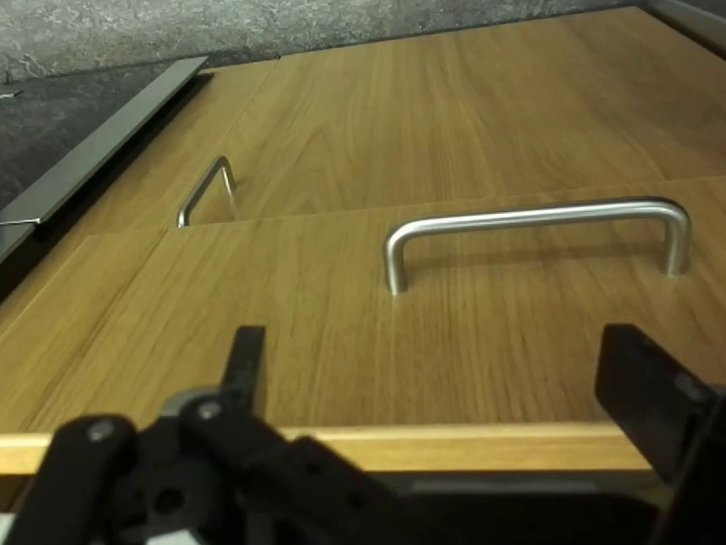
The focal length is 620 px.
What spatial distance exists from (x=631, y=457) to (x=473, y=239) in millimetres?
116

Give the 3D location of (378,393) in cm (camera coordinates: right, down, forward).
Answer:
(0.5, 4.0, 20.8)

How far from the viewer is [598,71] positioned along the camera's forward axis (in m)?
0.60

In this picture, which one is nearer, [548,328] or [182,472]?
[182,472]

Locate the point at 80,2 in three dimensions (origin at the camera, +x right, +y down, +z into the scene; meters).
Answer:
(-0.437, -0.419, 0.925)

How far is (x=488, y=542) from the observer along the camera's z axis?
84 millimetres

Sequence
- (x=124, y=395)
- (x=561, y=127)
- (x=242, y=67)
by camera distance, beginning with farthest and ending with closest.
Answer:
(x=242, y=67), (x=561, y=127), (x=124, y=395)

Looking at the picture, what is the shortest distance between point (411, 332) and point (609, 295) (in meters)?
0.07

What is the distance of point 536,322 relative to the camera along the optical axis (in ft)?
0.75

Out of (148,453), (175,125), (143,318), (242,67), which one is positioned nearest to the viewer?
(148,453)

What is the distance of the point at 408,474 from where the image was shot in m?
0.21

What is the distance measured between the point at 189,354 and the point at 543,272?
14.3 cm

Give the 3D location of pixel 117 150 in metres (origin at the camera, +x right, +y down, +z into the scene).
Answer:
(-0.241, -0.120, 0.590)

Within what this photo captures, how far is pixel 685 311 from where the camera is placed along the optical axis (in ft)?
0.73

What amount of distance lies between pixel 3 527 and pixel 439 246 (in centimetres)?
20.4

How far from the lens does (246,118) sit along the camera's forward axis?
0.65 m

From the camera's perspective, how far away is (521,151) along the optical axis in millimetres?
476

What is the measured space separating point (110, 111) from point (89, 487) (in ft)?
2.19

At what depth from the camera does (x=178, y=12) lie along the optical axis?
0.93m

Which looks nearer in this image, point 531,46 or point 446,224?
point 446,224

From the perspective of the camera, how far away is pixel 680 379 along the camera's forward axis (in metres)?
0.13

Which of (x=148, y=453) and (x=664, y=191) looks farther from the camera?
(x=664, y=191)

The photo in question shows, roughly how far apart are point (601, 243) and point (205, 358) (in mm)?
166
